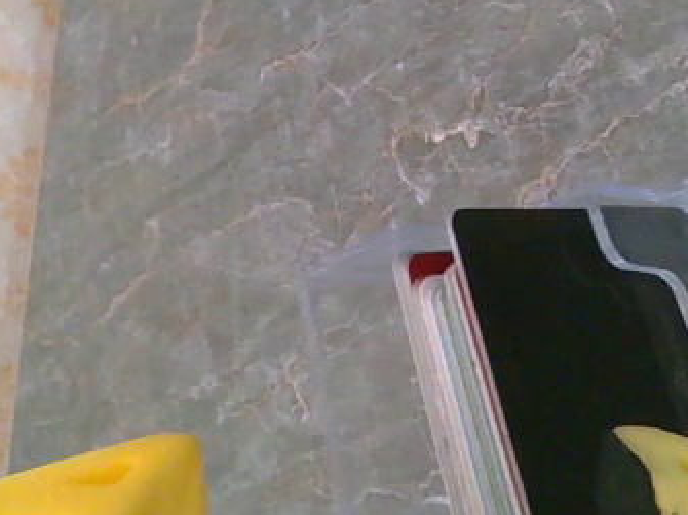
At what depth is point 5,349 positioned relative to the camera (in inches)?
20.80

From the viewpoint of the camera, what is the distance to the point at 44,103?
1.778 ft

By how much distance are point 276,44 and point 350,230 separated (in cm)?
8.9

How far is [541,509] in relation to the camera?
0.364 ft

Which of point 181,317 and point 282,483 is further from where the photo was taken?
point 181,317

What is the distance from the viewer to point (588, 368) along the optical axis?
0.408ft

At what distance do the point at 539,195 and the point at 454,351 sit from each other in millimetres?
114

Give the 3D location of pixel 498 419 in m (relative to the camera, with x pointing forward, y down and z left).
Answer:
(0.115, 0.022, -0.022)

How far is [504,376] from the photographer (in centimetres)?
11.7

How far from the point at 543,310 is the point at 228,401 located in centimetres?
20.9

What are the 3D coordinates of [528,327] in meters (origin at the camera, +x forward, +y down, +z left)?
(0.122, 0.010, -0.028)

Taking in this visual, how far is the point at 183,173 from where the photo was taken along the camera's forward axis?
0.352 metres

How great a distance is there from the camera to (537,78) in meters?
0.226

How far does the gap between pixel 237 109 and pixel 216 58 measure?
30 millimetres

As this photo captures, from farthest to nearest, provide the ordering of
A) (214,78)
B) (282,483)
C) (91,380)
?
(91,380) → (214,78) → (282,483)

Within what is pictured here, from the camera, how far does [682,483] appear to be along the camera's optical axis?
0.076 m

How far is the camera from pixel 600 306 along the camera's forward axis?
131 mm

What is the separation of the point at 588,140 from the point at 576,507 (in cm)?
12.5

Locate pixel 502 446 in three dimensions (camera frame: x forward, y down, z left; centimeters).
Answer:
(11.4, 2.6, -2.2)

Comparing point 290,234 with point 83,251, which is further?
point 83,251

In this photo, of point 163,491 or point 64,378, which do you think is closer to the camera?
point 163,491

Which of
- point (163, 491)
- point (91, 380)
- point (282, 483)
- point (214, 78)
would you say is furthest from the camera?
point (91, 380)
